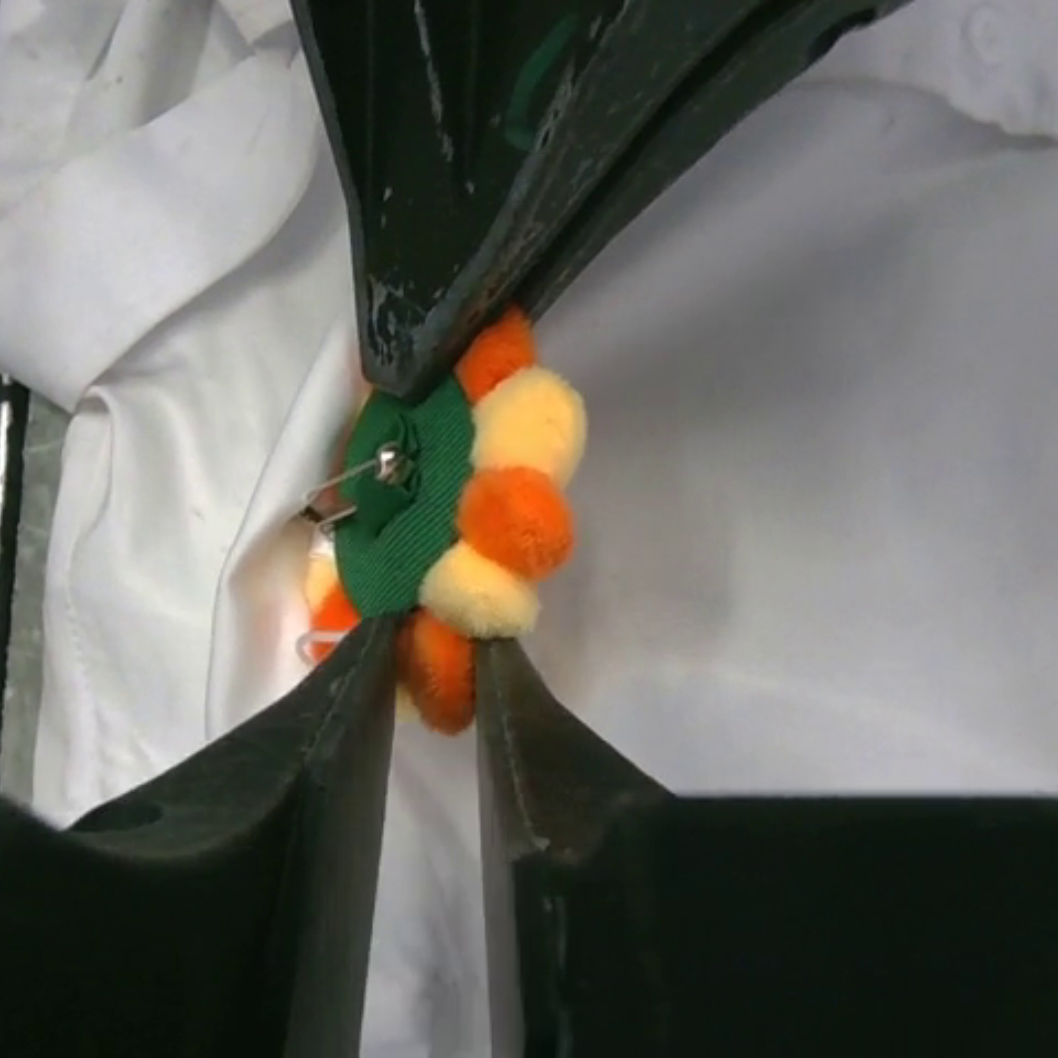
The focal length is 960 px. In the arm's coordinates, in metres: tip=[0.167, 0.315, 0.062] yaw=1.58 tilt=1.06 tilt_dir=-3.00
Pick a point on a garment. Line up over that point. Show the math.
Garment: at (948, 441)
Where the gripper would land: (430, 644)
Gap right in the picture ≈ 0.088 m
Gap up in the picture ≈ 0.039 m
Picture right, in the arm's axes = (cos(yaw), sin(yaw)) = (cos(1.58), sin(1.58)) = (-0.009, 1.000)
Picture up, in the arm's axes = (-sin(yaw), cos(yaw)) = (-1.000, -0.009)
Move = gap right × picture right + gap up × picture up = 0.088 × (-0.009, 1.000) + 0.039 × (-1.000, -0.009) = (-0.040, 0.088) m
Goal = tip + move = (0.167, 0.315) + (-0.040, 0.088) = (0.127, 0.403) m
Length of the move = √((-0.040)² + 0.088²) = 0.097 m
Lined up to begin with (within 0.02 m)? 0.097 ≥ 0.02, so no
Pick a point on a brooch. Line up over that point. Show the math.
Brooch: at (461, 519)
Where the gripper would land: (430, 644)
Gap right in the picture ≈ 0.009 m
Gap up in the picture ≈ 0.016 m
Picture right, in the arm's axes = (cos(yaw), sin(yaw)) = (cos(1.58), sin(1.58)) = (-0.009, 1.000)
Picture up, in the arm's axes = (-sin(yaw), cos(yaw)) = (-1.000, -0.009)
Move = gap right × picture right + gap up × picture up = 0.009 × (-0.009, 1.000) + 0.016 × (-1.000, -0.009) = (-0.016, 0.009) m
Goal = tip + move = (0.167, 0.315) + (-0.016, 0.009) = (0.151, 0.324) m
Length of the move = √((-0.016)² + 0.009²) = 0.018 m
Lined up to begin with (within 0.02 m)? 0.018 < 0.02, so yes
